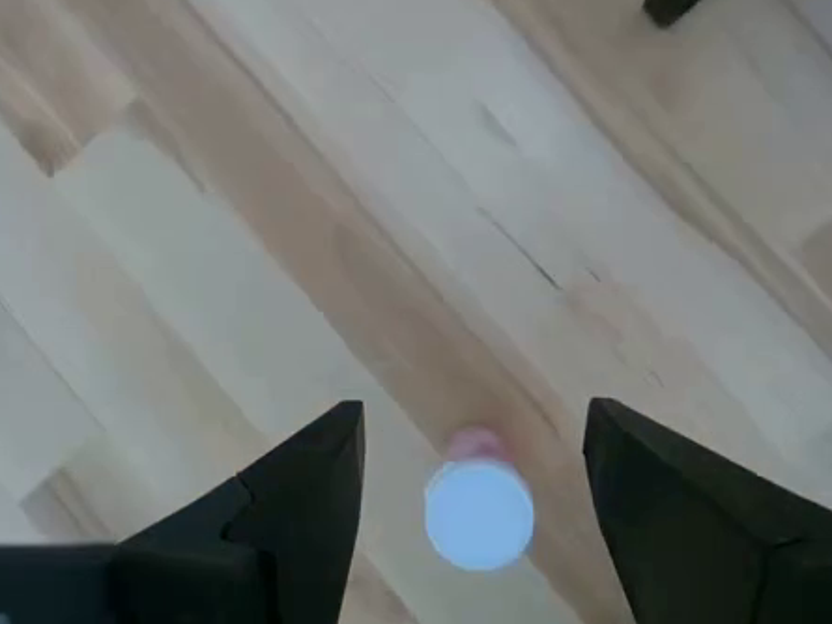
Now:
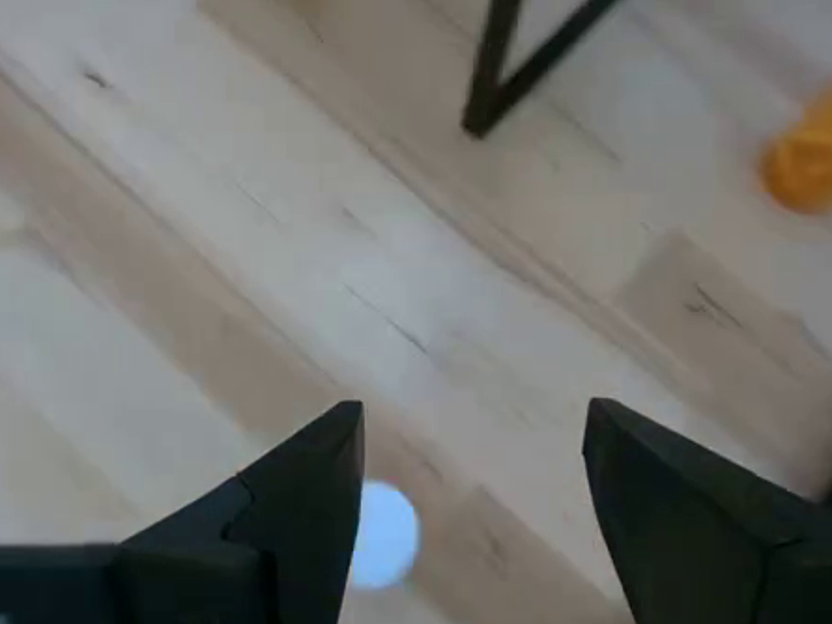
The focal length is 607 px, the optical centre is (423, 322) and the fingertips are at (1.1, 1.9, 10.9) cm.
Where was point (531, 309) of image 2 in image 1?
[689, 252]
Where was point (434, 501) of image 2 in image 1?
[548, 458]
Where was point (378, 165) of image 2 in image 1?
[531, 55]
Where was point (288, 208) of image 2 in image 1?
[422, 104]
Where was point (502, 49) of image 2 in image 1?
out of view
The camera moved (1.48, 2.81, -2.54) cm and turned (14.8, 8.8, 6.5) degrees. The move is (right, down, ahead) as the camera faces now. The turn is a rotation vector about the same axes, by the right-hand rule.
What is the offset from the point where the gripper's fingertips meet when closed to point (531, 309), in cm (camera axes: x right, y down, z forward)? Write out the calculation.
Match in image 1: (689, 252)
Lens distortion: small
With the camera's turn undone = (689, 252) rotated by (-14.8, -8.8, -6.5) degrees = (583, 386)
Shift in y = 386 − 309 = 77 px
Pixels from centre = 386 − 322 = 64 px
Depth = (focal length × move down − pixels from centre × move ahead) / shift = (607 × 2.81 − 64 × (-2.54)) / 77 = (1705.67 − (-162.56)) / 77 = 1868.23 / 77 = 24.3 cm
Right of the camera = (x − centre x) × depth / focal length = (531 − 423) × 24.3 / 607 = 4.3 cm
Down from the camera = (y − centre y) × depth / focal length = (309 − 322) × 24.3 / 607 = -0.5 cm
Offset = (right, down, depth) − fingertips = (4.3, -0.5, 24.3) − (1.1, 1.9, 10.9) = (3.2, -2.4, 13.4) cm
If I closed now, would that point be between the fingertips? no
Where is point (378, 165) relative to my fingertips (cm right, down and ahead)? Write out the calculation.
Match in image 1: (531, 55)
Lens distortion: small
With the camera's turn undone = (531, 55) rotated by (-14.8, -8.8, -6.5) degrees = (412, 224)
Shift in y = 224 − 165 = 59 px
Pixels from centre = 224 − 322 = -98 px
Depth = (focal length × move down − pixels from centre × move ahead) / shift = (607 × 2.81 − (-98) × (-2.54)) / 59 = (1705.67 − 248.92) / 59 = 1456.75 / 59 = 24.7 cm
Right of the camera = (x − centre x) × depth / focal length = (378 − 423) × 24.7 / 607 = -1.8 cm
Down from the camera = (y − centre y) × depth / focal length = (165 − 322) × 24.7 / 607 = -6.4 cm
Offset = (right, down, depth) − fingertips = (-1.8, -6.4, 24.7) − (1.1, 1.9, 10.9) = (-2.9, -8.3, 13.8) cm
If I closed now, would that point be between the fingertips? no
